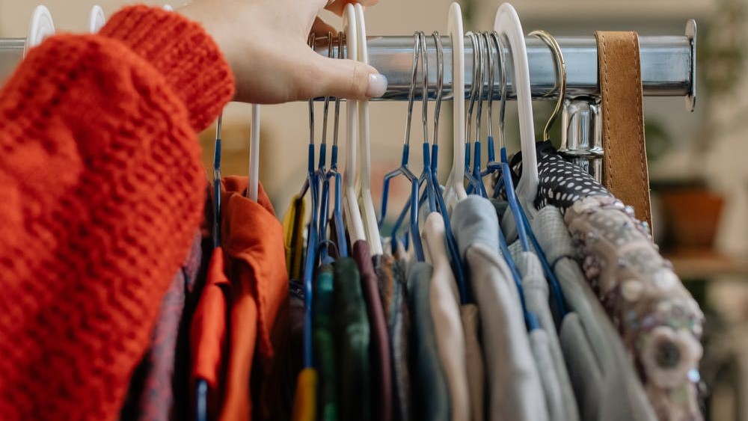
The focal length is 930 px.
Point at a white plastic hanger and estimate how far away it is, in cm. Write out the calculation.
Pixel: (254, 155)
Opposite edges: (253, 200), (256, 104)
Span in the image = sqrt((256 - 253)^2 + (200 - 104)^2) = 96 px
Physical span: about 7.1 cm
Distance from the camera = focal length * physical span / span in the image = 930 * 7.1 / 96 = 68.8 cm
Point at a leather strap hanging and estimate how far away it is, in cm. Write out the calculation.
Pixel: (623, 120)
Opposite edges: (614, 32), (639, 219)
Span in the image = sqrt((639 - 614)^2 + (219 - 32)^2) = 189 px
Physical span: about 13.9 cm
Distance from the camera = focal length * physical span / span in the image = 930 * 13.9 / 189 = 68.4 cm
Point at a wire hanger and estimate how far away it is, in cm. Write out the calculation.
Pixel: (312, 231)
Opposite edges: (307, 366), (312, 34)
Span in the image = sqrt((312 - 307)^2 + (366 - 34)^2) = 332 px
Physical span: about 22.2 cm
Distance from the camera = focal length * physical span / span in the image = 930 * 22.2 / 332 = 62.2 cm
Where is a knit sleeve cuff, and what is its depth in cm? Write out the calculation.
Pixel: (177, 57)
Opposite edges: (123, 8), (225, 102)
Span in the image = sqrt((225 - 123)^2 + (102 - 8)^2) = 139 px
Physical span: about 7.9 cm
Distance from the camera = focal length * physical span / span in the image = 930 * 7.9 / 139 = 52.9 cm
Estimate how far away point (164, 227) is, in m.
0.498
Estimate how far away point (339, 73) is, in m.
0.626
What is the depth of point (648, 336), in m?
0.520
